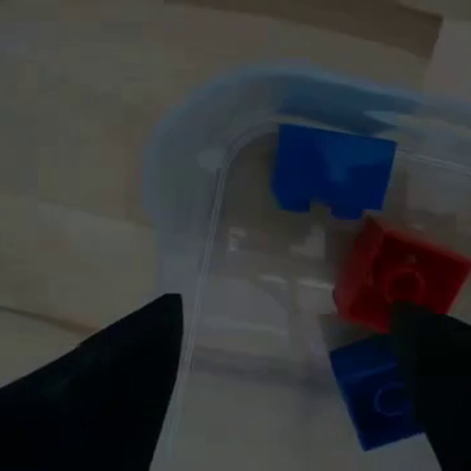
Input: Which direction, up or down in its own view, must the hand go to point right at the blue block at pixel (332,169)?
Output: up
Input: which direction should the robot hand go, and how much, to face the small red block at pixel (399,268) straight on
Use cm.
Output: right by 3.5 centimeters; up by 0.0 centimeters
Input: side-to-side offset of the blue block at pixel (332,169) from fingertips
Use cm.
Output: right by 1.3 centimeters
